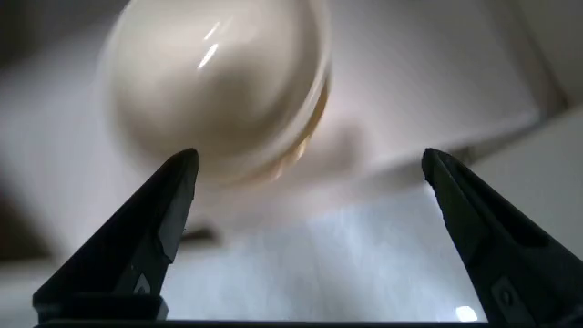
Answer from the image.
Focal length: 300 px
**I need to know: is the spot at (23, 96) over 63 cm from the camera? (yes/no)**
No

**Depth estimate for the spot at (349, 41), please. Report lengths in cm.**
23.2 cm

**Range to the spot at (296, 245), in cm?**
61.8 cm

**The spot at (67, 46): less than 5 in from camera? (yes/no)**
No

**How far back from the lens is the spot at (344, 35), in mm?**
234 mm

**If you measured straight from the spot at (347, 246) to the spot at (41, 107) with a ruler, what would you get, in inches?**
20.3 in

